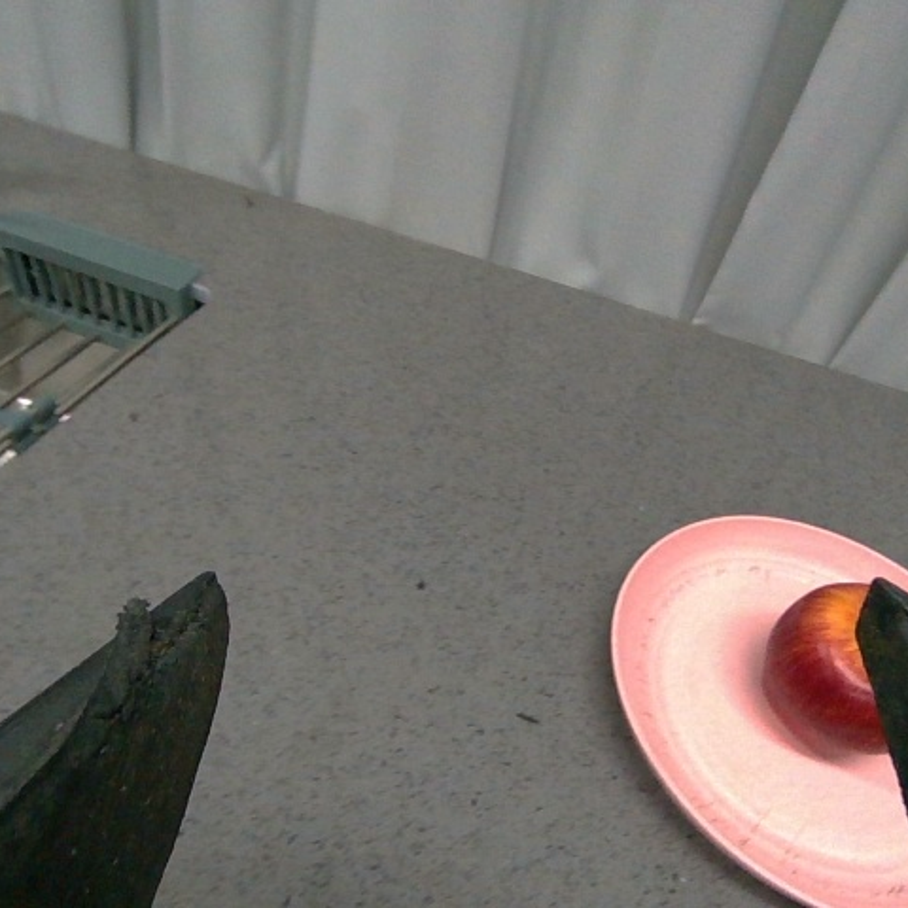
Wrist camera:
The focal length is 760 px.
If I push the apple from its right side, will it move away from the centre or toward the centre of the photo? Toward the centre
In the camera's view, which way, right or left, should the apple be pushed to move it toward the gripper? Left
